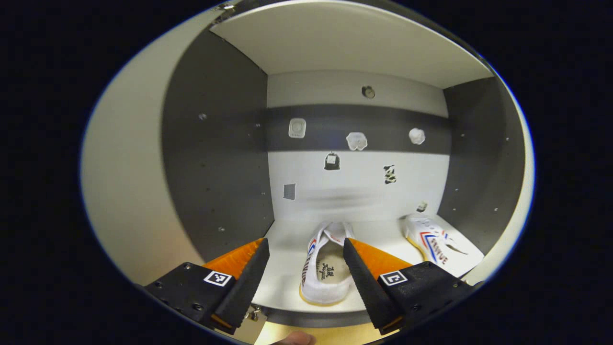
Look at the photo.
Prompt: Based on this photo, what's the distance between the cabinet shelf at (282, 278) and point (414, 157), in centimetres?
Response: About 42.1 cm.

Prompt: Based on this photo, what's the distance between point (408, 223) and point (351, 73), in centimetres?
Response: About 43.2 cm.

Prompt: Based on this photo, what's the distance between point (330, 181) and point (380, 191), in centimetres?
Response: About 13.6 cm.

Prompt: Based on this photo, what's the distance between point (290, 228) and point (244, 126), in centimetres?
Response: About 28.9 cm.

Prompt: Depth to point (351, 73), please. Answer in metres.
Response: About 0.288 m.

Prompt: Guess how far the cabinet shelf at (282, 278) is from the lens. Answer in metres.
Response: About 0.192 m.

